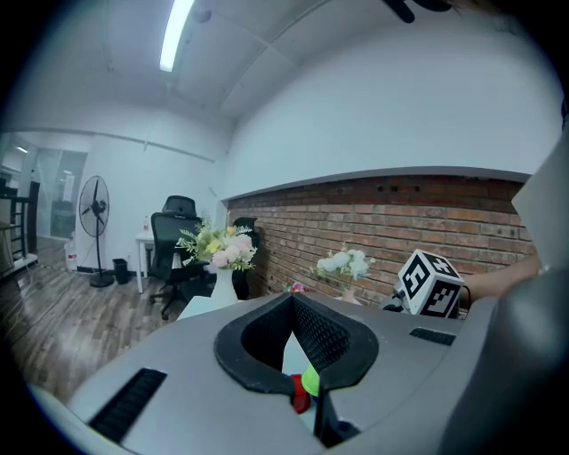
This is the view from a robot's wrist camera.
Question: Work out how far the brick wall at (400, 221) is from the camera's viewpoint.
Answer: The brick wall at (400, 221) is at a depth of 22.3 inches.

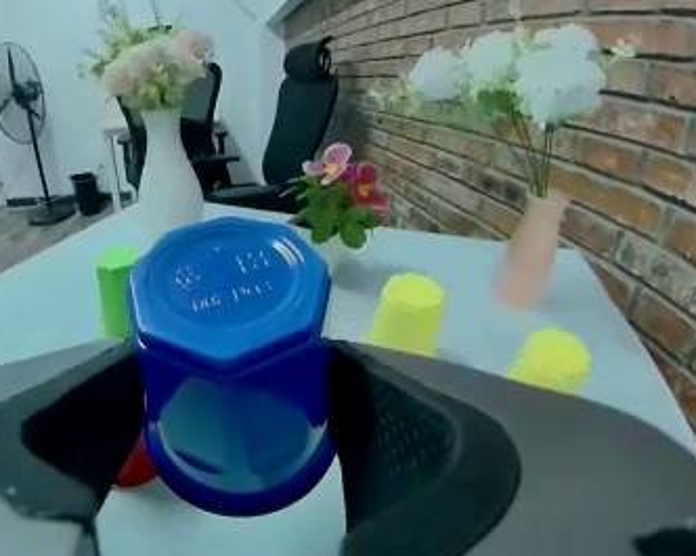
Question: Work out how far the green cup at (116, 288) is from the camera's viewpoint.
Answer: The green cup at (116, 288) is at a depth of 9.4 inches.

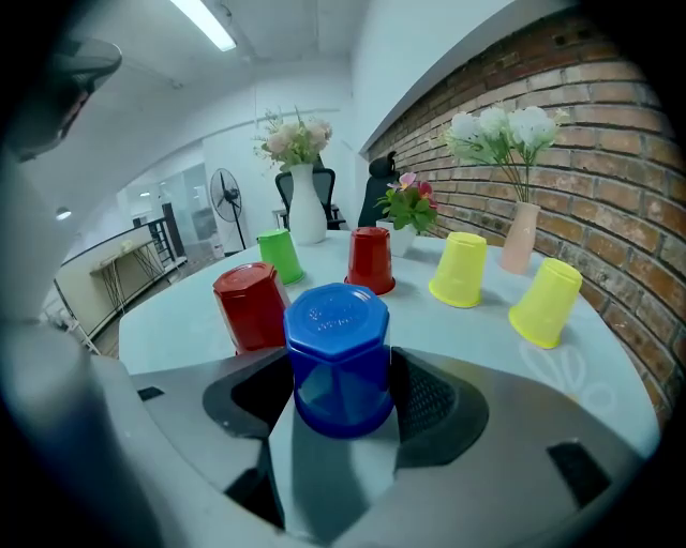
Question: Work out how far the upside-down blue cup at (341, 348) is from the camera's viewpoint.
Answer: The upside-down blue cup at (341, 348) is at a depth of 2.3 inches.

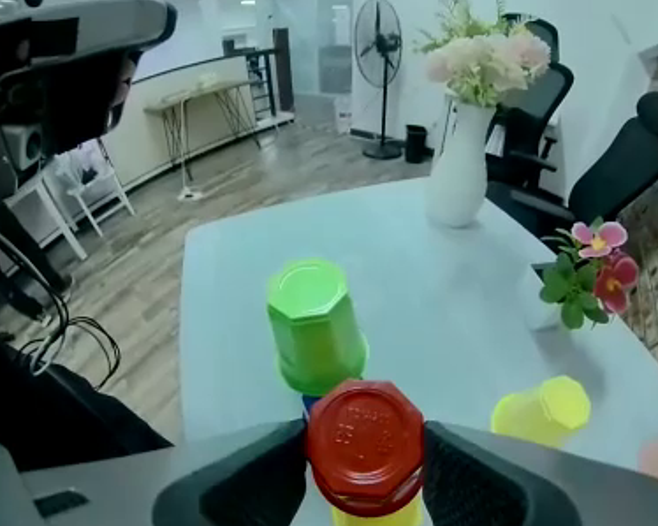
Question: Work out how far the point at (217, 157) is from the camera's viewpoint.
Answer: The point at (217, 157) is at a depth of 113.7 inches.

